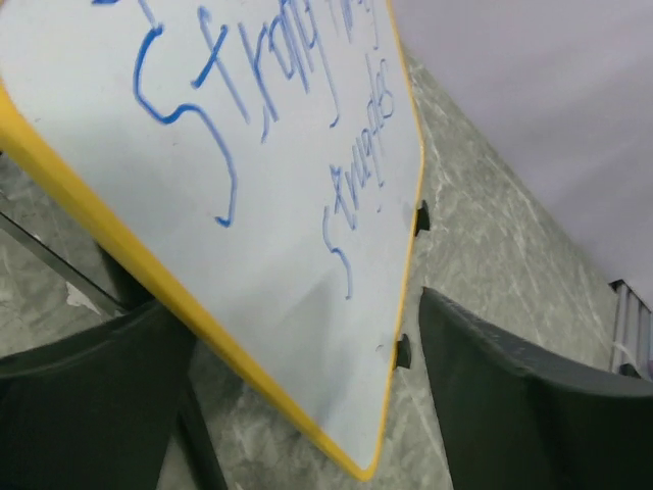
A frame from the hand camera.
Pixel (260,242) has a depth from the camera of 6.2 inches.
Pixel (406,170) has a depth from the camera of 14.5 inches.
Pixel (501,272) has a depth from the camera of 18.8 inches.
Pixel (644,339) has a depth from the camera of 23.4 inches.
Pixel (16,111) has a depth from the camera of 3.2 inches.
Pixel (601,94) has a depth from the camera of 22.0 inches.
